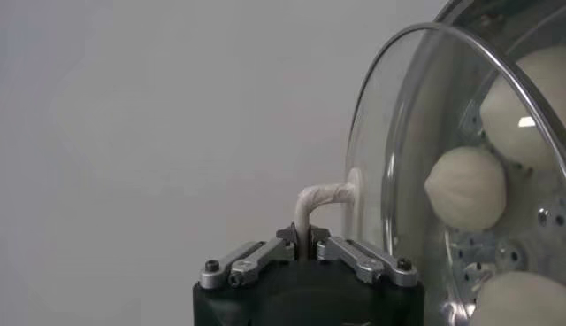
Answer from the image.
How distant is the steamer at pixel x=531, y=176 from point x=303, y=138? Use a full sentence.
Point x=303, y=138 and the steamer at pixel x=531, y=176 sit about 31 cm from each other.
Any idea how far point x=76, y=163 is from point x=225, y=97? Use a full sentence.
As the crow flies, point x=76, y=163 to point x=225, y=97 is 25 cm.
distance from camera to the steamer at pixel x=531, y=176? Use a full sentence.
The camera sees the steamer at pixel x=531, y=176 at a depth of 21 cm.
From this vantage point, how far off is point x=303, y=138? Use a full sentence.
Point x=303, y=138 sits 47 cm from the camera.
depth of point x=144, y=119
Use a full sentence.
The depth of point x=144, y=119 is 46 cm.
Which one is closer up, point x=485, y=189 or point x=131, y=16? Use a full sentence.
Depth-wise, of point x=485, y=189 and point x=131, y=16, the nearer is point x=485, y=189.
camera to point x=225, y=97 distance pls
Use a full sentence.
The range from the camera to point x=225, y=97 is 46 cm.
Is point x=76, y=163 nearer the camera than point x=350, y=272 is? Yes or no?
no
